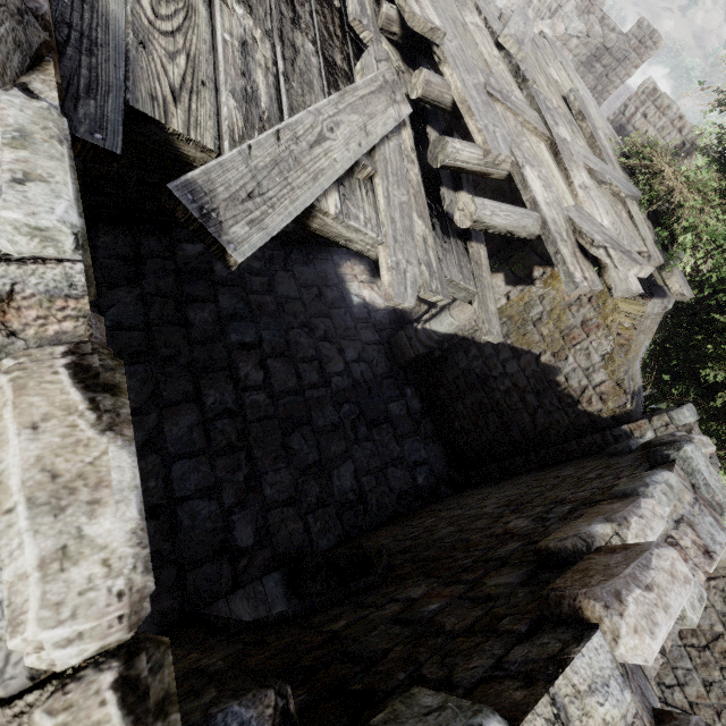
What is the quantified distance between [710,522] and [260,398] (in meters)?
7.89

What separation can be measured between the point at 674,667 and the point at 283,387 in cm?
1017

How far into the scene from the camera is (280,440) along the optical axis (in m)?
8.54

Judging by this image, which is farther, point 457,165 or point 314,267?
point 314,267

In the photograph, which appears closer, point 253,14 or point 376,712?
point 376,712

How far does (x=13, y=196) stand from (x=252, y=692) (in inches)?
60.4

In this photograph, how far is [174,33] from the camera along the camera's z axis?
94.6 inches

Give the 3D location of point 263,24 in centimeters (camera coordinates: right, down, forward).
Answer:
(-87, -298, 319)

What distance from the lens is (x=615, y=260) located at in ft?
14.3

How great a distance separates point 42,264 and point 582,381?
941cm

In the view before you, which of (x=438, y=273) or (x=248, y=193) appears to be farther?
(x=438, y=273)

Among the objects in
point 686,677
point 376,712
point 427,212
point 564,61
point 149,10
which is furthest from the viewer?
point 564,61

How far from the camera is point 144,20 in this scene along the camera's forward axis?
2250mm

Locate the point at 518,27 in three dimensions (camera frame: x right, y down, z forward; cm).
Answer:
(296, -635, 688)

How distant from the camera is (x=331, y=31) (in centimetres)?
416

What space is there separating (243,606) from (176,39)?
7751mm

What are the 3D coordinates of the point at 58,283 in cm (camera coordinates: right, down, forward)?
(-86, -23, 102)

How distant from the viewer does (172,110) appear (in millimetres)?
2234

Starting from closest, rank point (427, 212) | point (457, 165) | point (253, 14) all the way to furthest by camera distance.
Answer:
point (253, 14)
point (457, 165)
point (427, 212)

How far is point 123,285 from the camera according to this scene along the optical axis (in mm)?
8359

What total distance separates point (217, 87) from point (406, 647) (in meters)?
3.81

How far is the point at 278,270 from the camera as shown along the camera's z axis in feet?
36.3

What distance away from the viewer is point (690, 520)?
3.14 meters
